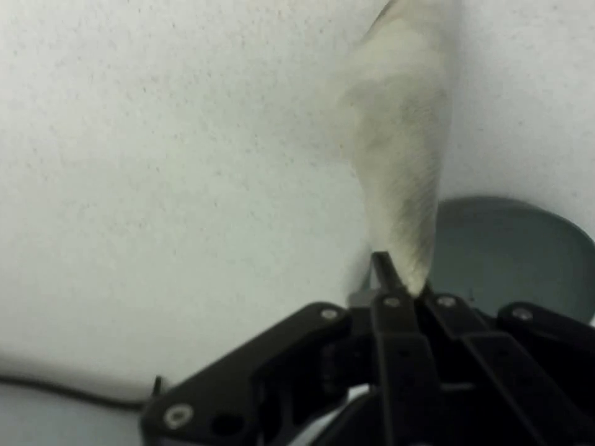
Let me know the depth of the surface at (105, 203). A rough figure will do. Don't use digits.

Eighteen inches

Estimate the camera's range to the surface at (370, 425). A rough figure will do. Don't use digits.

Three inches

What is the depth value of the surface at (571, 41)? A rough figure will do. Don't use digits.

Fourteen inches

